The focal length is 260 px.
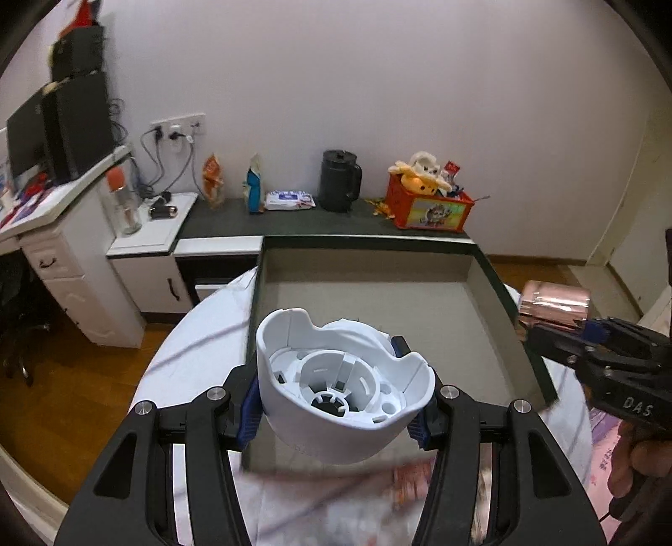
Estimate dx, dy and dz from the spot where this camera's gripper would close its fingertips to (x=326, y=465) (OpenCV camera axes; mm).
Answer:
(-3, 117, 36)

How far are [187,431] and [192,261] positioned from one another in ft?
2.853

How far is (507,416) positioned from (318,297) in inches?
9.54

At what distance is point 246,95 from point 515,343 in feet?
3.410

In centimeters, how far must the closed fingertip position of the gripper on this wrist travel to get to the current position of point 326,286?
17.4

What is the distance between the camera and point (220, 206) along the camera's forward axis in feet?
3.159

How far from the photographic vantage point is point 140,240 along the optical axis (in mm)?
736

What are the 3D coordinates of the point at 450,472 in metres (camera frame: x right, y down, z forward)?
(0.027, 0.044, 0.041)

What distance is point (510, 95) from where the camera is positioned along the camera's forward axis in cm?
76.7

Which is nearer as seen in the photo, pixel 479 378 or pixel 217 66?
pixel 479 378

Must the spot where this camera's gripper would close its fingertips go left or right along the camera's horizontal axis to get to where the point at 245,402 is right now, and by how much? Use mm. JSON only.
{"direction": "left", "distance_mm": 26}

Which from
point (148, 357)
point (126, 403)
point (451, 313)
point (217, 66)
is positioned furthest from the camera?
point (148, 357)

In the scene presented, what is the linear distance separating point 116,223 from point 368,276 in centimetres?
95.5

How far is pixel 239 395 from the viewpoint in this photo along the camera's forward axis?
0.073 meters

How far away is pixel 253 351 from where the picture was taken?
19.2cm

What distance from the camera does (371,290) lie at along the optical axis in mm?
305

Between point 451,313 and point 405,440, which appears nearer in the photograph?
point 405,440

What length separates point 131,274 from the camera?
30.26 inches

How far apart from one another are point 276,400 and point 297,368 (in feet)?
0.044

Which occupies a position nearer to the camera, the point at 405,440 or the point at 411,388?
the point at 411,388

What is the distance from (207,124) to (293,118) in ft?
1.111

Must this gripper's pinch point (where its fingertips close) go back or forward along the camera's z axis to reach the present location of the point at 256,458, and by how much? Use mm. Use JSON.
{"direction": "forward", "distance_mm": 33}

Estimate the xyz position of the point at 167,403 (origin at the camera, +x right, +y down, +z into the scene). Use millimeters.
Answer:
(-149, 117, 182)

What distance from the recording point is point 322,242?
0.288 m

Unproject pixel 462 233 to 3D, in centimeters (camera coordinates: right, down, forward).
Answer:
(57.8, -18.6, 101.9)

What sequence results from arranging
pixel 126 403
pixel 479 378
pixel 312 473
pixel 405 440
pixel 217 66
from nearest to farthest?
1. pixel 312 473
2. pixel 405 440
3. pixel 479 378
4. pixel 217 66
5. pixel 126 403

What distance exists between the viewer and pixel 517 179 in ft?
3.637
